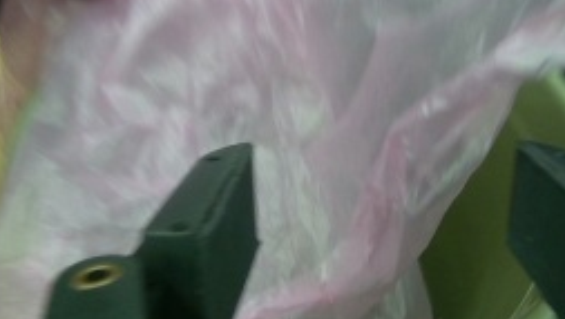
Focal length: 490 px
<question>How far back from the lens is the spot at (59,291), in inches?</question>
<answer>2.6 in</answer>
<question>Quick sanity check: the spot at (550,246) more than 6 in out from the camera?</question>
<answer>nope</answer>
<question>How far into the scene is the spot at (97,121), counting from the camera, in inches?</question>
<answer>7.4 in</answer>
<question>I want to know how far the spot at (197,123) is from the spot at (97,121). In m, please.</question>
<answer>0.037 m</answer>
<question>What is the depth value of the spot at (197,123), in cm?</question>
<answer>18.7 cm</answer>
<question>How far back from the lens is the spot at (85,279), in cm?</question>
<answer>6.7 cm</answer>
